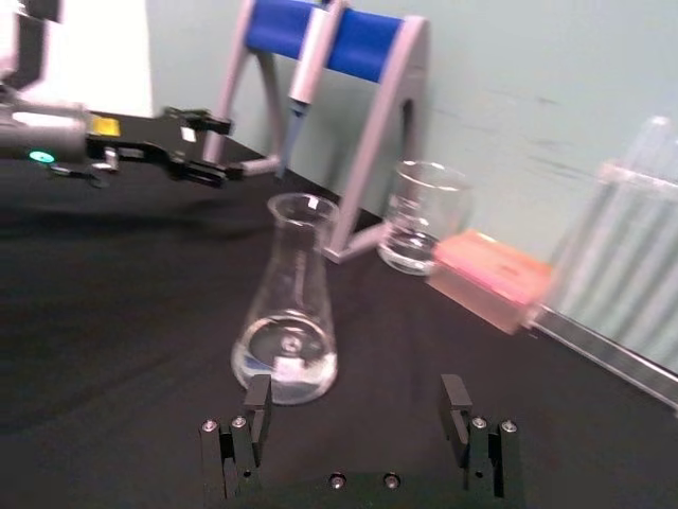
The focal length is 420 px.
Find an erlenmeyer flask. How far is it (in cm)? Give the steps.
Pixel: (288, 308)
Edge pixels: (284, 194), (284, 404)
Size in the image = 404 − 194 = 210 px
Real size ≈ 15.7 cm
Distance = focal length × real size ÷ size in the image = 420 × 15.7 ÷ 210 = 31.4 cm
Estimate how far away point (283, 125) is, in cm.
71.1
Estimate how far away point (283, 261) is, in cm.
28.3
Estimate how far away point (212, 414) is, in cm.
30.0
